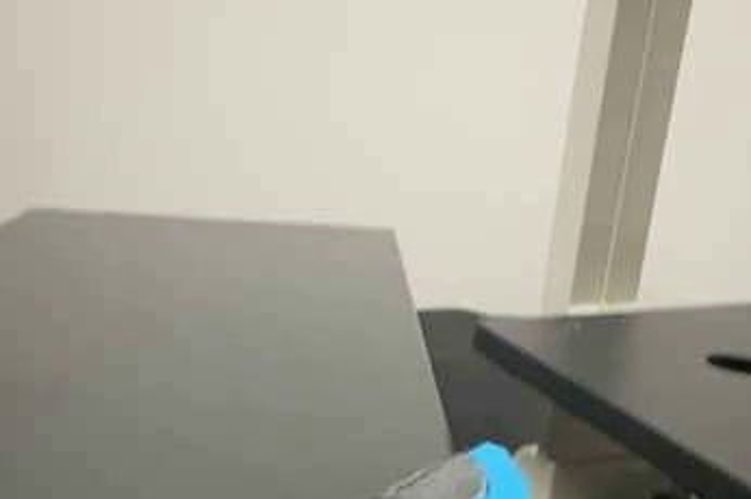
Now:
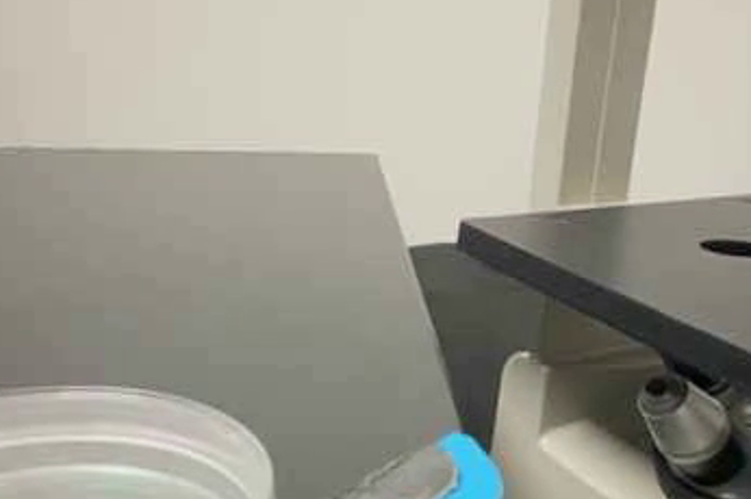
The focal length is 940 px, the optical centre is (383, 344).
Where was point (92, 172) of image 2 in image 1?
[121, 240]
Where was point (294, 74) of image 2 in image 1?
[316, 139]
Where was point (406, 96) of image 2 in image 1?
[424, 165]
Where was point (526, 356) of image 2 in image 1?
[533, 451]
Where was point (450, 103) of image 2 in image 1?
[466, 173]
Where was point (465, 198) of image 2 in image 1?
[477, 265]
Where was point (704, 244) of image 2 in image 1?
[709, 358]
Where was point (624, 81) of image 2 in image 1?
[638, 191]
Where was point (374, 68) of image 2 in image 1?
[394, 136]
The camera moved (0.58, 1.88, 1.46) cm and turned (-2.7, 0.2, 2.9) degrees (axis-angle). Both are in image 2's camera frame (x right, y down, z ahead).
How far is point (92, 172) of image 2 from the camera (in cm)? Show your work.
In image 1: (121, 240)
Lens distortion: small
Corrected for the turn = (121, 240) rotated by (2.7, -0.2, -2.9) degrees = (110, 208)
Shift in y = 208 - 172 = 36 px
Pixels from centre = 208 - 344 = -136 px
Depth = (focal length × move down - pixels from centre × move ahead) / shift = (940 × 1.88 - (-136) × 1.46) / 36 = (1767.2 - (-198.56)) / 36 = 1965.76 / 36 = 54.6 cm
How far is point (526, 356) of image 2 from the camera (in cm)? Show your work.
In image 1: (533, 451)
Lens distortion: small
Corrected for the turn = (533, 451) rotated by (2.7, -0.2, -2.9) degrees = (533, 399)
Shift in y = 399 - 356 = 43 px
Pixels from centre = 399 - 344 = 55 px
Depth = (focal length × move down - pixels from centre × move ahead) / shift = (940 × 1.88 - 55 × 1.46) / 43 = (1767.2 - 80.3) / 43 = 1686.9 / 43 = 39.2 cm
